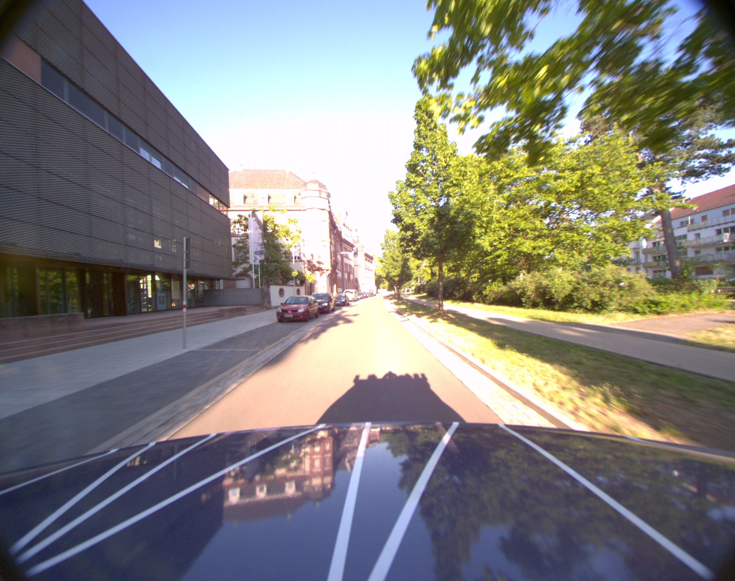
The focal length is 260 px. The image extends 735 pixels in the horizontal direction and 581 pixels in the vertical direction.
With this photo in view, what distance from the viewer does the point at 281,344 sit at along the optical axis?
28.2 ft

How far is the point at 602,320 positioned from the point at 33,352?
17.9 m

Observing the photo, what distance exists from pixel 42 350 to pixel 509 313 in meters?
17.8

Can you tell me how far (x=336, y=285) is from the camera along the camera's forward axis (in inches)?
1877

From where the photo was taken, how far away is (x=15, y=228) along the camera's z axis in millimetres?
9018

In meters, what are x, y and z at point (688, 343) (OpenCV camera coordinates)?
(7.58, 1.19, 6.12)

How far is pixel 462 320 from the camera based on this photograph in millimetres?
12153

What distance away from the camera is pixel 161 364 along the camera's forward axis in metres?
6.36

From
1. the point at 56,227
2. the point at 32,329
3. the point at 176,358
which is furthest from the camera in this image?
the point at 56,227

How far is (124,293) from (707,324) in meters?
23.5

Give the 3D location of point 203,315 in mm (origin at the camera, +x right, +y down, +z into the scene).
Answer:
(-9958, 1357, 15524)

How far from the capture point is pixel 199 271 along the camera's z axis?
2119cm

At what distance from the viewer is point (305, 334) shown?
10.5m

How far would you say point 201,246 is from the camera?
70.9ft

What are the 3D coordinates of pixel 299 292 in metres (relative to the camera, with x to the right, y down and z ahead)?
(-8.95, -0.11, 32.98)

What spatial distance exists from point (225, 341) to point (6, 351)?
4985mm

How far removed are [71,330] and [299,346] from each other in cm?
770

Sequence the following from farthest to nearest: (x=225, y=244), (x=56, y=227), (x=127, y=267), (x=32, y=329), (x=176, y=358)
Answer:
(x=225, y=244)
(x=127, y=267)
(x=56, y=227)
(x=32, y=329)
(x=176, y=358)

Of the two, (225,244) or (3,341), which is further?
(225,244)

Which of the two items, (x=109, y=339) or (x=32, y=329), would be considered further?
(x=109, y=339)

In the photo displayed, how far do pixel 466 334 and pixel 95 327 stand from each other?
13.9 m

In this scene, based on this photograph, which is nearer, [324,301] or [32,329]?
[32,329]

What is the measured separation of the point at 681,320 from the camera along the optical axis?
8254mm
